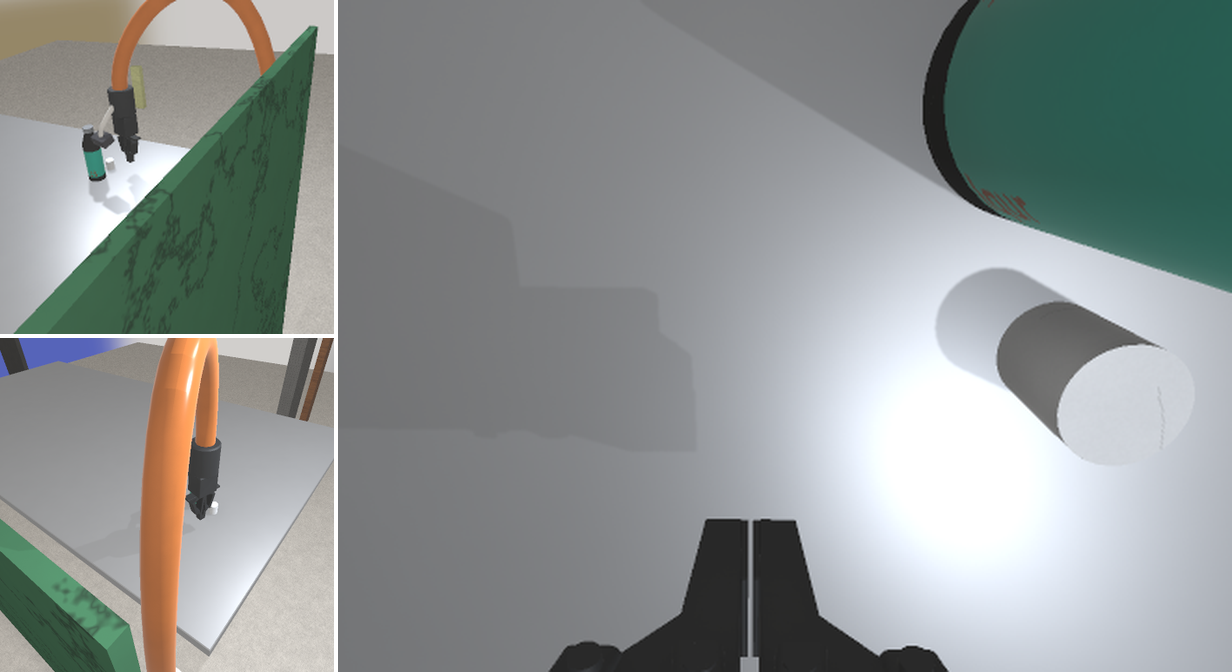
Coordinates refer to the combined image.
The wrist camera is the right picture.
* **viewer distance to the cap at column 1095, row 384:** 11.2 centimeters
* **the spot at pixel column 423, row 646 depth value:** 16.3 centimeters
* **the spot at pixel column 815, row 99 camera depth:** 12.1 centimeters
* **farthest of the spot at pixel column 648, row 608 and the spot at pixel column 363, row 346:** the spot at pixel column 648, row 608
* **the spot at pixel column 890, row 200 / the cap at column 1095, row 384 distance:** 5.4 centimeters
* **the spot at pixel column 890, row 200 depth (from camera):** 12.9 centimeters
